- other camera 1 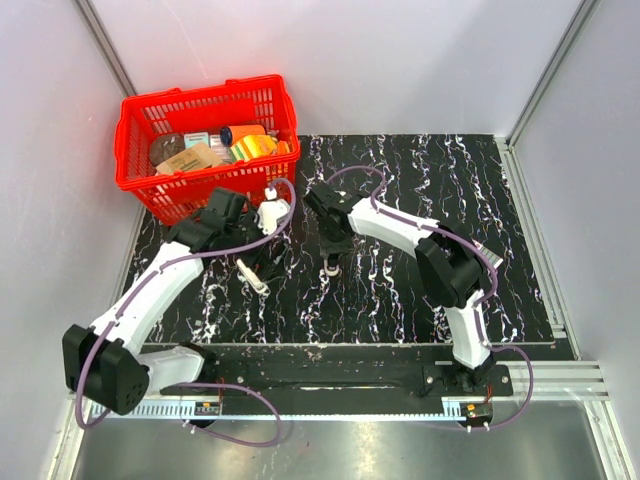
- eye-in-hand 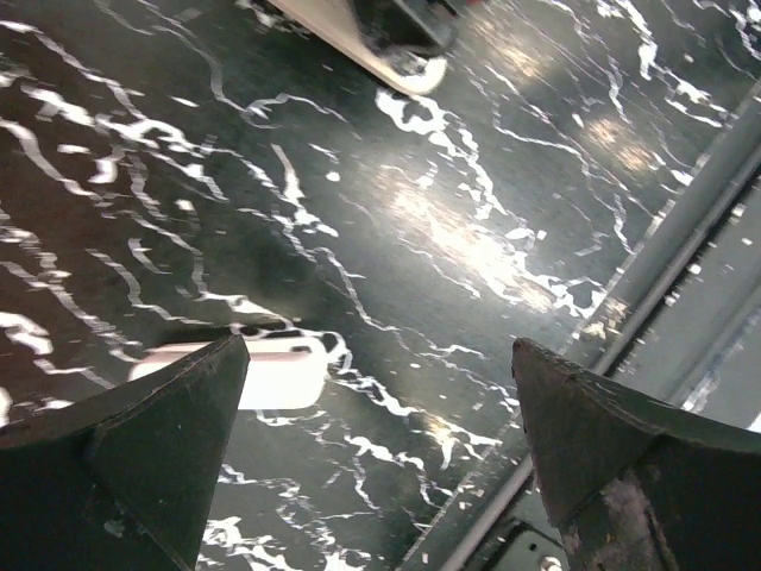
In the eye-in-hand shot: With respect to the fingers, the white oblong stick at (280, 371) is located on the left.
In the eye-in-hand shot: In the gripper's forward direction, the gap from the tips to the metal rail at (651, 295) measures 13.1 centimeters.
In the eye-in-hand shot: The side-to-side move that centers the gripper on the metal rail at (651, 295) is 19.5 centimeters to the right.
